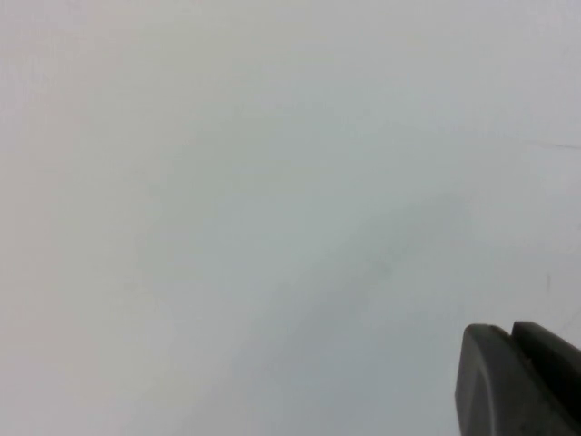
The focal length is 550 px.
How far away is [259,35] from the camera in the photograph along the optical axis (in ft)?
1.32

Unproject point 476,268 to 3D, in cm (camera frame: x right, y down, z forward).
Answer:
(18.1, 4.5, 54.8)

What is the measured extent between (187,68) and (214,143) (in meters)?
0.06

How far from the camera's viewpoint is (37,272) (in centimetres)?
42.3

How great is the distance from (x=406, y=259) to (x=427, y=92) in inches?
5.85

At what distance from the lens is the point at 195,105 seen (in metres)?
0.41

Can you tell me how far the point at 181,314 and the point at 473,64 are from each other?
1.049ft

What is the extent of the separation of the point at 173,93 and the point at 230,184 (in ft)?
0.26

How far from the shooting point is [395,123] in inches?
17.84

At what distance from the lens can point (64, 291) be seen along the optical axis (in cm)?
43.0

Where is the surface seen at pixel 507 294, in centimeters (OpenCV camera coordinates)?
(22.5, 7.5, 58.3)

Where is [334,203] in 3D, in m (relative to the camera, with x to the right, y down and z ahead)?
(0.035, -0.017, 0.457)

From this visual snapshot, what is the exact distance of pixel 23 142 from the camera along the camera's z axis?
0.40 meters

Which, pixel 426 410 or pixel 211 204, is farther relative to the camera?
pixel 426 410

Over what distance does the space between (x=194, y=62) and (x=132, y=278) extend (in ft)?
0.57

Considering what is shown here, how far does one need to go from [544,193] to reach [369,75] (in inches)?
9.36

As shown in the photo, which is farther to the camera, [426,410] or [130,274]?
[426,410]

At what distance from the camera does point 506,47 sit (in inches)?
18.55

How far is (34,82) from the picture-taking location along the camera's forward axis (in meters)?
0.40

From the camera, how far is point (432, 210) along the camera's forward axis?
1.631ft
